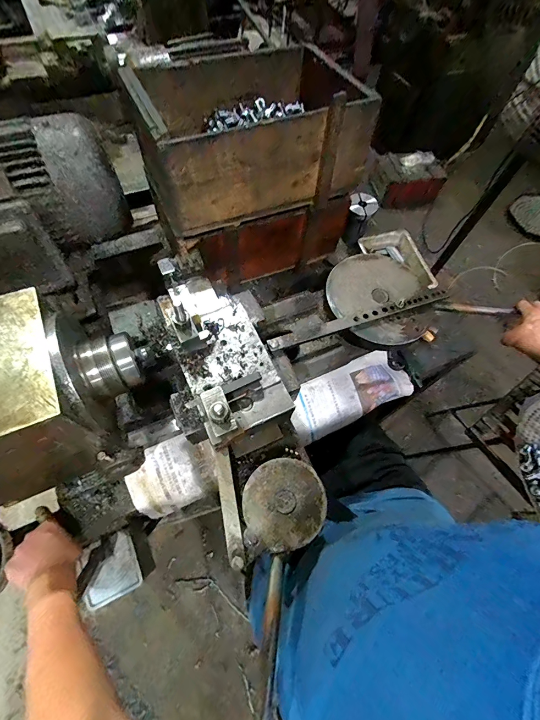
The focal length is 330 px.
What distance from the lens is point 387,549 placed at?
328 millimetres

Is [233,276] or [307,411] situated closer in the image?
[307,411]

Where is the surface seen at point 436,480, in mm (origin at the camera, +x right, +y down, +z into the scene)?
(664, 480, 1310)

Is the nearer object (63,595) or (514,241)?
(63,595)

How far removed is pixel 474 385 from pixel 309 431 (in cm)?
130.3

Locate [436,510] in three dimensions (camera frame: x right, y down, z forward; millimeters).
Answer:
(271, 246, 535)

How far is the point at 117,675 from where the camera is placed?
3.262 feet

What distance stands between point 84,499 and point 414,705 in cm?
52.3

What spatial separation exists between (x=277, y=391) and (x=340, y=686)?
274mm

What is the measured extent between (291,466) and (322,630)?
0.533ft

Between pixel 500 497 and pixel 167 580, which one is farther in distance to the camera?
pixel 500 497

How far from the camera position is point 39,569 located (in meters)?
0.427

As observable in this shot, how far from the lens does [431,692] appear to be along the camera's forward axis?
6.90 inches

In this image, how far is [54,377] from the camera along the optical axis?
31.4cm

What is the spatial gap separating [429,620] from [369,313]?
417 mm

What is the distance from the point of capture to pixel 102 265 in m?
1.214

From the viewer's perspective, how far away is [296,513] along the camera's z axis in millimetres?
389

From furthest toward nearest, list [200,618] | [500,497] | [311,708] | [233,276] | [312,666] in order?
1. [500,497]
2. [200,618]
3. [233,276]
4. [312,666]
5. [311,708]

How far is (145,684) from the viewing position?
984 mm

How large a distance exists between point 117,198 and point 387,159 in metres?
1.898

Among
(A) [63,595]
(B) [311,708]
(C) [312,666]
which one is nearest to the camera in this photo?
(B) [311,708]

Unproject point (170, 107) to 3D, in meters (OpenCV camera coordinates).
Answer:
(-0.179, -0.454, 0.590)

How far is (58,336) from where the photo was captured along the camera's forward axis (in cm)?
34.5
